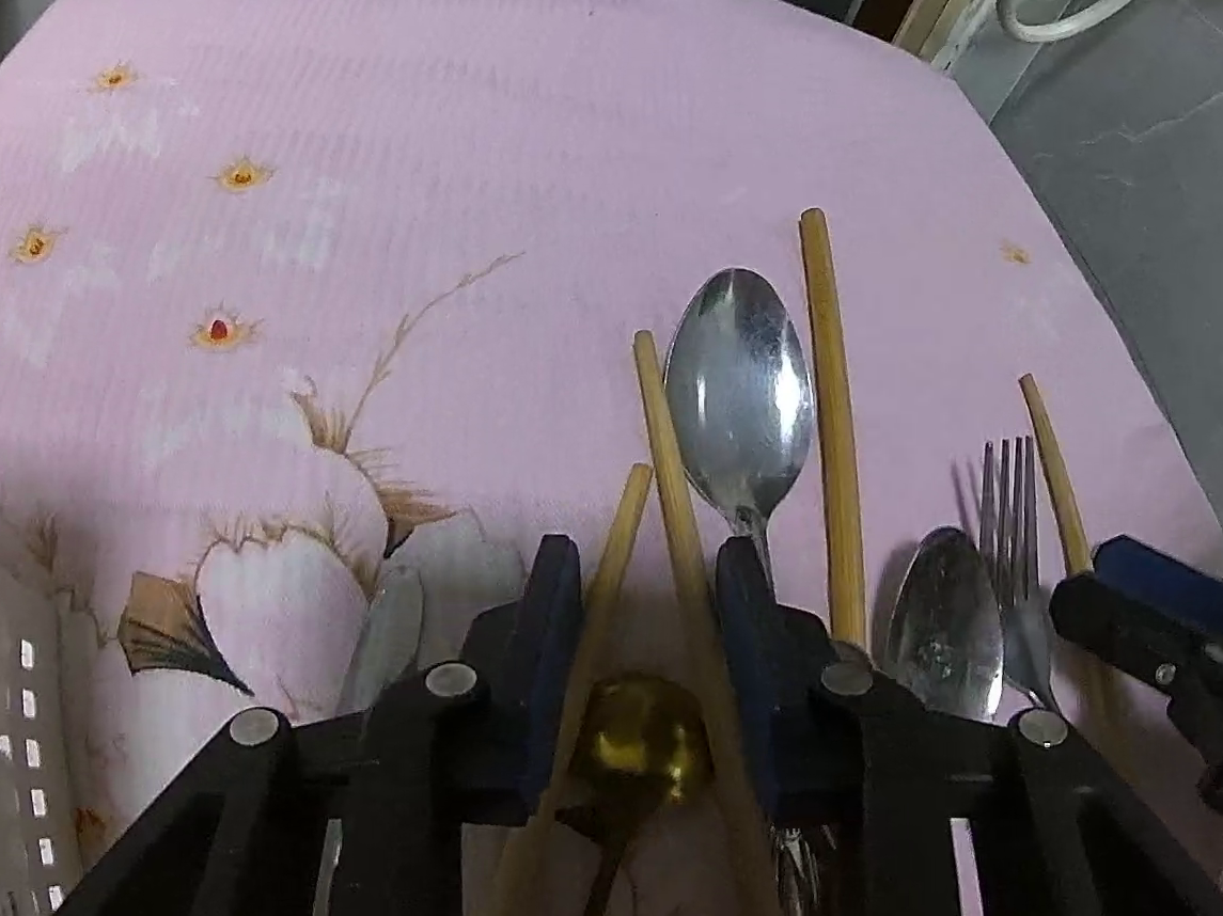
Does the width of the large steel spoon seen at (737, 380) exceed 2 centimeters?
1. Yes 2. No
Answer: 1.
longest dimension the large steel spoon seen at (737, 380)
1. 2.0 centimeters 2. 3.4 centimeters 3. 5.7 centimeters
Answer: 3.
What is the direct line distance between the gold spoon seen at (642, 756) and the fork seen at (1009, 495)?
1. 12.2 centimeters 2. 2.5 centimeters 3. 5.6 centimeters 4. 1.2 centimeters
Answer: 1.
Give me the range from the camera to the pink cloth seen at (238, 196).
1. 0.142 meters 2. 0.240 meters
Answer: 1.
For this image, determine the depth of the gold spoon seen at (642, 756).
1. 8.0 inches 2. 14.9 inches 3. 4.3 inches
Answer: 3.
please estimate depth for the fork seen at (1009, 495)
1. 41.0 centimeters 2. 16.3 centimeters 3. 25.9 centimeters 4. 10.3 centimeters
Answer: 2.
